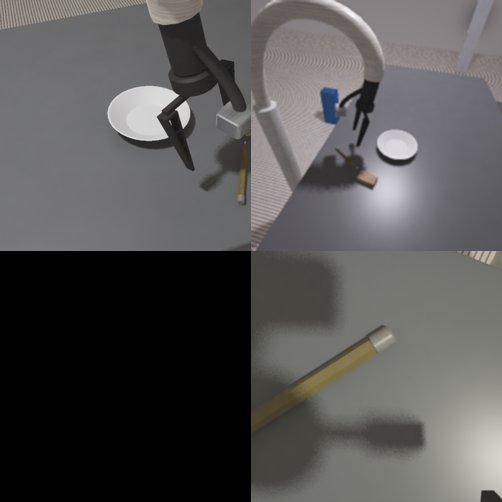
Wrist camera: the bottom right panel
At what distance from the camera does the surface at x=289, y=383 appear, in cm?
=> ~14.8 centimeters.
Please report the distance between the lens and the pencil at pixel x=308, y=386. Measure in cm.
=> ~13.7 centimeters.
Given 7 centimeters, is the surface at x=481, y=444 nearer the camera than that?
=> No.
